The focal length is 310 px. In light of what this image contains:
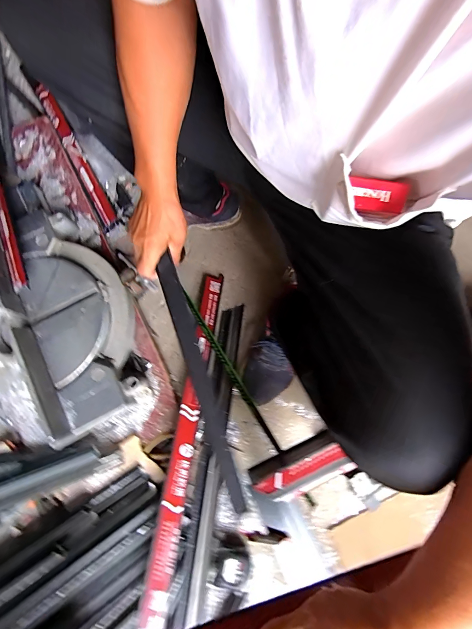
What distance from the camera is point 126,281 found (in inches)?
25.74

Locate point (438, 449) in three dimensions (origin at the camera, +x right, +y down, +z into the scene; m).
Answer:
(0.155, 0.103, 0.237)

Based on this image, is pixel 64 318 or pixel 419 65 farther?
pixel 64 318

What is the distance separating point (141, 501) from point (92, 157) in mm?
760

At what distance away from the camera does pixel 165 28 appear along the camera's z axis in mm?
339

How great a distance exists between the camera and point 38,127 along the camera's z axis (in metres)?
0.827

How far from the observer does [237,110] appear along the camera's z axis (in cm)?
29.0

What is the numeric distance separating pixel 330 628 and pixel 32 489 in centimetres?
58.0

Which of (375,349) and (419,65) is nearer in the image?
(419,65)

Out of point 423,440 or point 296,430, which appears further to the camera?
point 296,430

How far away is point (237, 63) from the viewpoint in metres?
0.243

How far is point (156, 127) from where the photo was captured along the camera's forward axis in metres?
0.403

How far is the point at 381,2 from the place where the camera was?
0.494ft

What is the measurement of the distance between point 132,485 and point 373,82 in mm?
699

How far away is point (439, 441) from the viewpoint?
23.6cm

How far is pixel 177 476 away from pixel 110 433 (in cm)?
17.4

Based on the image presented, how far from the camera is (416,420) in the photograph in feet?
0.792

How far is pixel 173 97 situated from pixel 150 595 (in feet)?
2.470

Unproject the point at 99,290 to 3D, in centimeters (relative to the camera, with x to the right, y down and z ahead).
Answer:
(-28.5, -5.0, 64.8)

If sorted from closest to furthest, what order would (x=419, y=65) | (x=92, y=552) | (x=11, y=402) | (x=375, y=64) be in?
1. (x=419, y=65)
2. (x=375, y=64)
3. (x=92, y=552)
4. (x=11, y=402)

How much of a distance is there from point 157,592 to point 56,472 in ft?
0.909

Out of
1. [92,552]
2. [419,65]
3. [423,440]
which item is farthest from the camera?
[92,552]

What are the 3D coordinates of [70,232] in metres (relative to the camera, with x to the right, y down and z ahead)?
(-0.385, -0.192, 0.726)
